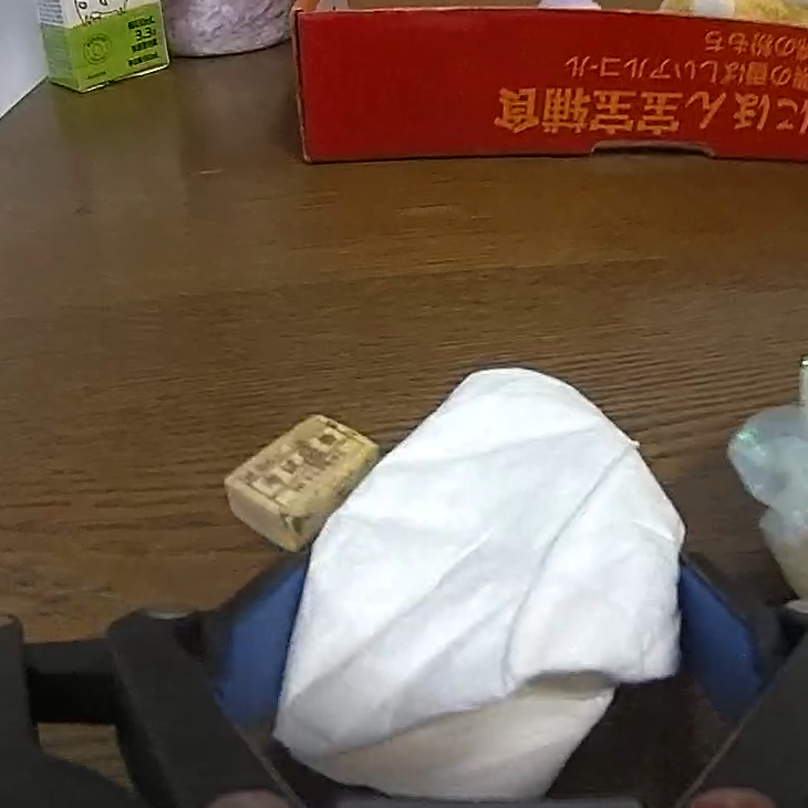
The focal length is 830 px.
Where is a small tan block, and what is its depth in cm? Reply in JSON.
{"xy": [301, 477], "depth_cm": 18.1}
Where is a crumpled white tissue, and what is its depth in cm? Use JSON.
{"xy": [487, 583], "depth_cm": 13.0}
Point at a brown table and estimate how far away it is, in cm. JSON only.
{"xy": [166, 318], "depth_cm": 26.1}
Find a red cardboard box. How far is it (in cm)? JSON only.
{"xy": [620, 96], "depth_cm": 35.9}
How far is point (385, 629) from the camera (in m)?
0.12
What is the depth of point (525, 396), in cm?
16.8
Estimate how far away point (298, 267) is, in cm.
28.8
